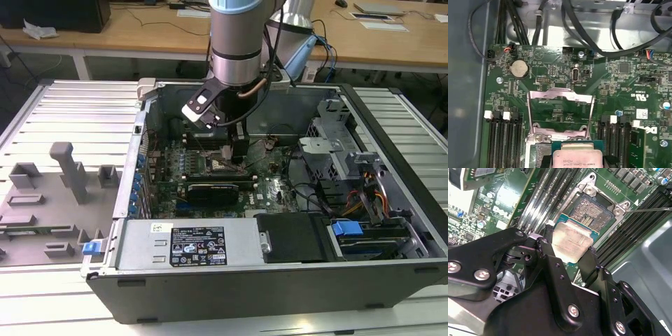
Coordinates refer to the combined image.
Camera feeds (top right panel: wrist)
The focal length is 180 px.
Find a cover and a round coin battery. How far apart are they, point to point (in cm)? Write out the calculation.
Cover: pixel (559, 93), depth ≈ 20.8 cm
Round coin battery: pixel (518, 68), depth ≈ 20.6 cm
Gap across the image ≈ 5.5 cm
Depth gap = 20.8 - 20.6 = 0.2 cm
Total distance = √(gap across the image² + depth gap²) = √(5.5² + 0.2²) = 5.5 cm
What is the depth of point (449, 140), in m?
0.155
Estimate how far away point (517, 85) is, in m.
0.211
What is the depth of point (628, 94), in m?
0.209
